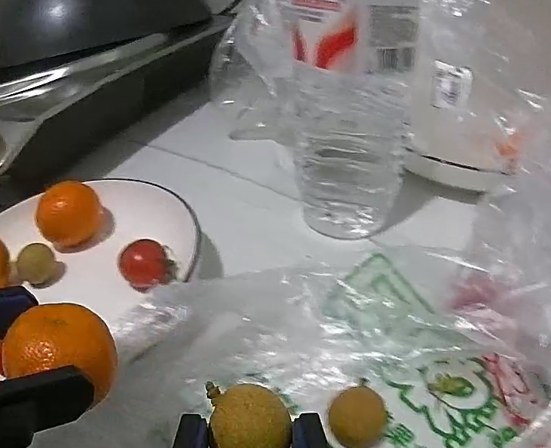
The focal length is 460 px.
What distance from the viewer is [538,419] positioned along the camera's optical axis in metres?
0.153

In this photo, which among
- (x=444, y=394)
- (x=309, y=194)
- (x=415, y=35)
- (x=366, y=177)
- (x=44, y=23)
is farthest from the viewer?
(x=44, y=23)

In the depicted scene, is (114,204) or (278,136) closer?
(114,204)

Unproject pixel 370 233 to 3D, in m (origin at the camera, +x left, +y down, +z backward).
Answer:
(-0.061, 0.005, -0.296)

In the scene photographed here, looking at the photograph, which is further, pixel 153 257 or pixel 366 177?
pixel 366 177

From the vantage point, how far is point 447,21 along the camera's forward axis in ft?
0.974

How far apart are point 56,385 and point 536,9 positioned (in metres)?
0.567

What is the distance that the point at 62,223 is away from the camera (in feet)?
0.886

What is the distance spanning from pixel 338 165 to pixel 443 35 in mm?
140

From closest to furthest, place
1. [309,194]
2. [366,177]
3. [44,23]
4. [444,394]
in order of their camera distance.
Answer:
[444,394], [366,177], [309,194], [44,23]

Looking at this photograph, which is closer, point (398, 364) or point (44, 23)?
point (398, 364)

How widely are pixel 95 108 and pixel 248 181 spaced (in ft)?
0.499

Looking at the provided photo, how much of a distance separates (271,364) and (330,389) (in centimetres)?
3.0

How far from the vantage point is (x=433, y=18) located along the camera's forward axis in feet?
0.981

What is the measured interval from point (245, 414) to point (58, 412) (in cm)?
5.3

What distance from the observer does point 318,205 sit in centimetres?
29.2

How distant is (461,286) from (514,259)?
3.0 cm

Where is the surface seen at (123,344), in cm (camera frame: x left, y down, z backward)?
(5.9, 4.6, -16.8)

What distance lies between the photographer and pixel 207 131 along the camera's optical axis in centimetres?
44.6

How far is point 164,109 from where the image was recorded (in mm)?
504

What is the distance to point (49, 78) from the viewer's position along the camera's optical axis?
1.227 ft

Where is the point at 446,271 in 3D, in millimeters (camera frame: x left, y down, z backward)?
(-81, 20, -208)

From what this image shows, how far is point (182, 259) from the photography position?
0.243 metres
